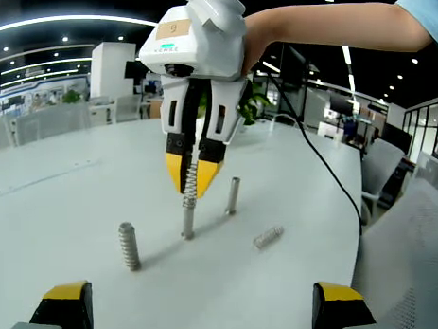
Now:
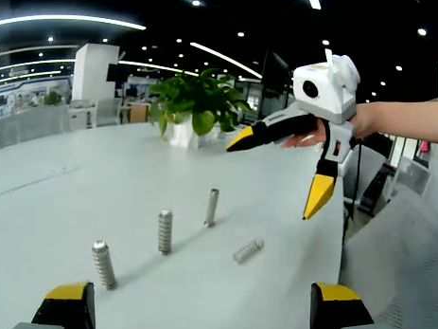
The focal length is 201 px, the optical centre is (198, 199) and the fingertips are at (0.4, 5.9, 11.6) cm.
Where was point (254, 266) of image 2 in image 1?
[273, 253]
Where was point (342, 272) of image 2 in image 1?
[358, 263]
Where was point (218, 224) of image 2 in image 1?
[239, 211]
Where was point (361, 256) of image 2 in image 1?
[377, 248]
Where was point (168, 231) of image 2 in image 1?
[191, 218]
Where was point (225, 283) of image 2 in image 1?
[244, 267]
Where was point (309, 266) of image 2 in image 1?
[327, 254]
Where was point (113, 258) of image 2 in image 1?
[137, 240]
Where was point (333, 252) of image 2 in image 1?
[350, 242]
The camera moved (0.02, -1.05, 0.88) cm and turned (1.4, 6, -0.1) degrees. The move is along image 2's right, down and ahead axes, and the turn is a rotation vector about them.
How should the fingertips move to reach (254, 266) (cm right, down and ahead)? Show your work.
In image 1: (273, 253)
Lens distortion: too large to triangulate
Estimated depth ~ 23.2 cm
Right of the camera ~ 6.9 cm
Down from the camera ~ 8.4 cm
Offset = (right, down, depth) - fingertips = (6.9, 8.4, 23.2) - (0.4, 5.9, 11.6) = (6.5, 2.5, 11.6) cm
Would closing now pinch that exact spot? no
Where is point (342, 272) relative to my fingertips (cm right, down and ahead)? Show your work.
In image 1: (358, 263)
Lens distortion: too large to triangulate
Estimated depth ~ 23.3 cm
Right of the camera ~ 22.1 cm
Down from the camera ~ 11.2 cm
Offset = (right, down, depth) - fingertips = (22.1, 11.2, 23.3) - (0.4, 5.9, 11.6) = (21.7, 5.3, 11.7) cm
Would closing now pinch that exact spot? no
